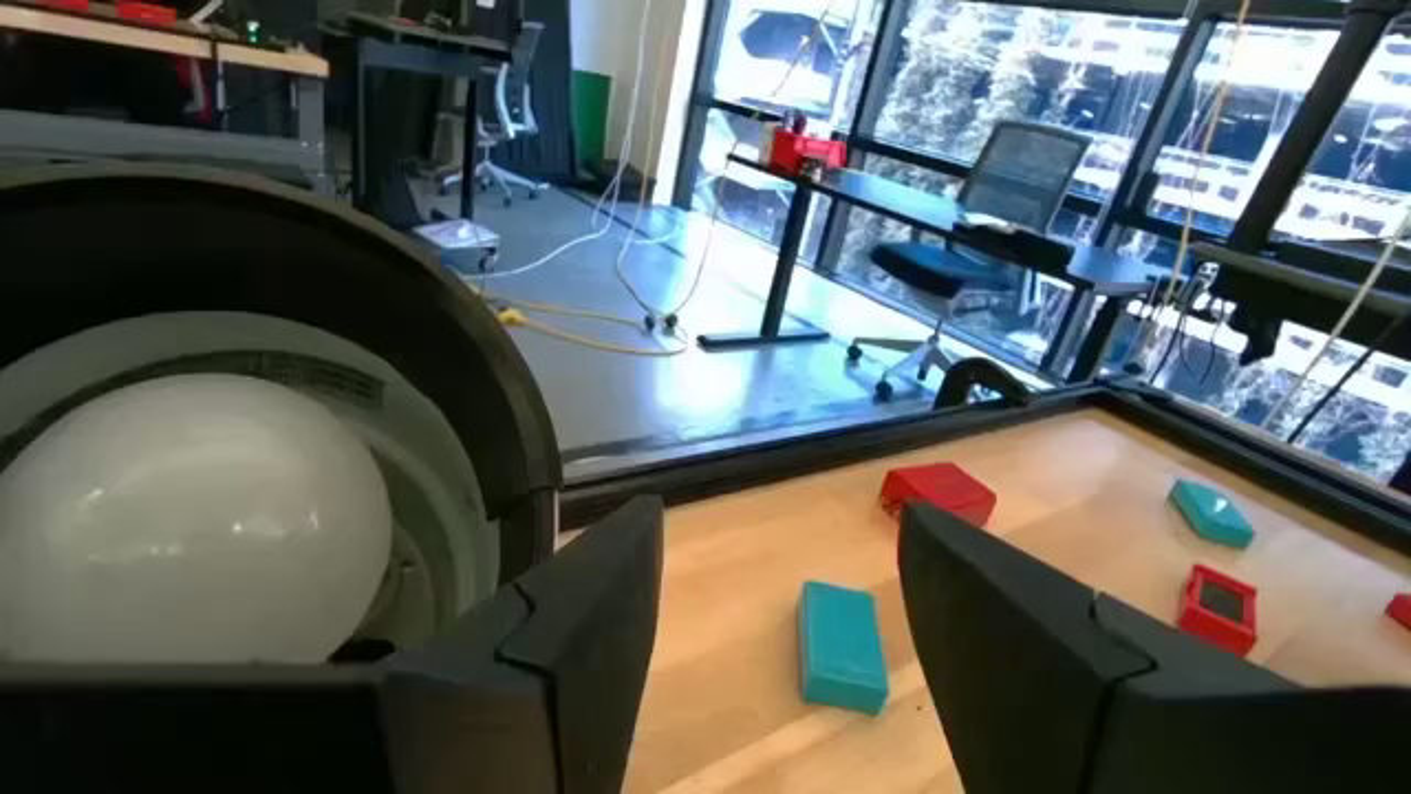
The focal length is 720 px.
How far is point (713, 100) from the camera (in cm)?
503.5
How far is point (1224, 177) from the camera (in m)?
3.042
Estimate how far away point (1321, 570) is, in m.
0.503
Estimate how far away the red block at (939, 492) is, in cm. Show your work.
Real span ≈ 7.0 cm
Edge pixels: (883, 486), (995, 498)
Span in pixels = √((995 - 883)² + (498 - 486)²) = 113 px
Depth = focal length · real span / span in pixels = 720 · 7.0 / 113 = 44.6 cm
